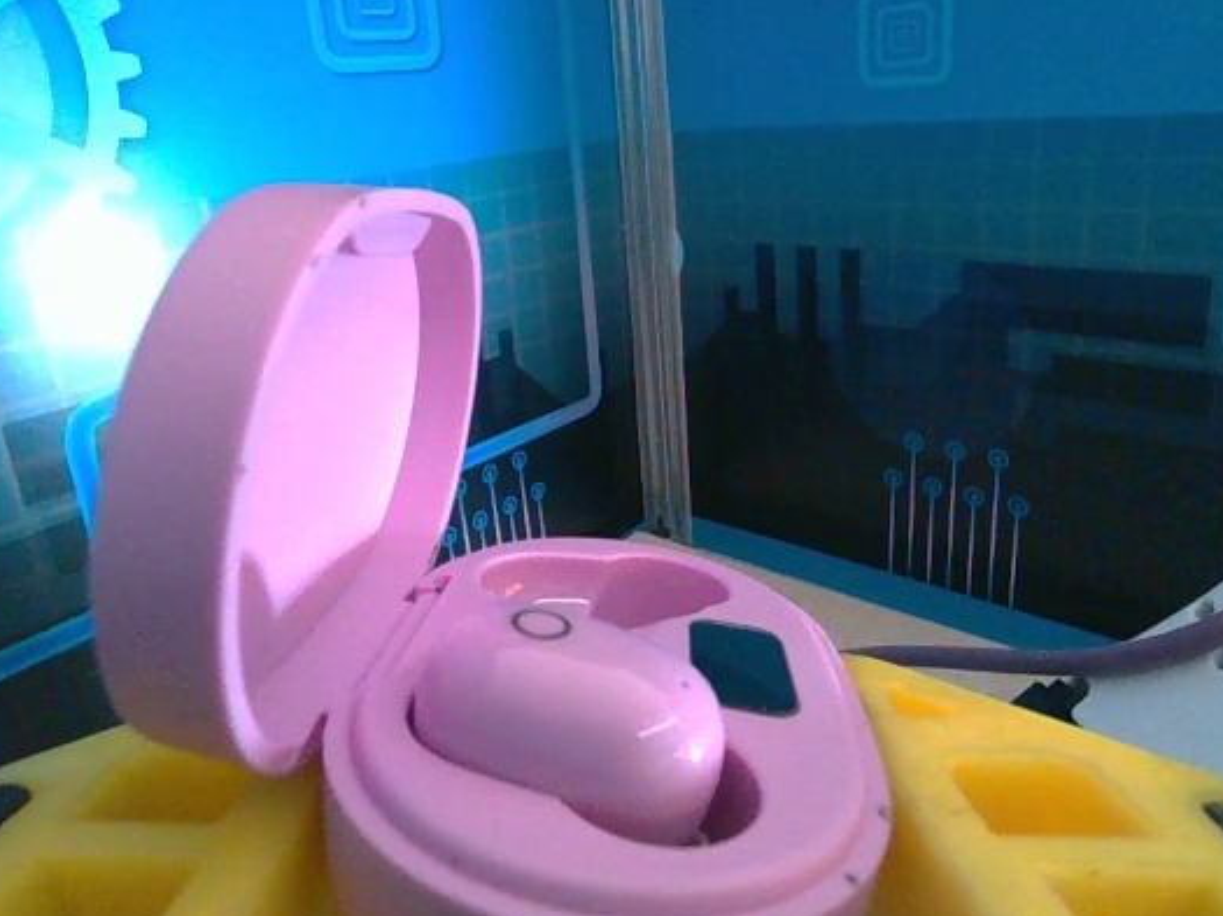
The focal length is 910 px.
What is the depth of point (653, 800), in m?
0.061
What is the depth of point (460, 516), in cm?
80.3
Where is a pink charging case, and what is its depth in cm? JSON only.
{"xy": [229, 499], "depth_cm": 5.6}
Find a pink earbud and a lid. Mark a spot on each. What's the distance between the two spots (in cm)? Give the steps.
Pink earbud: pixel (555, 702), depth ≈ 6.4 cm
Lid: pixel (203, 586), depth ≈ 5.6 cm
Gap in the image plane ≈ 2.4 cm
Depth gap = 6.4 - 5.6 = 0.8 cm
Straight-line distance = √(gap in the image plane² + depth gap²) = √(2.4² + 0.8²) = 2.5 cm
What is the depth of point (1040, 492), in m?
0.739
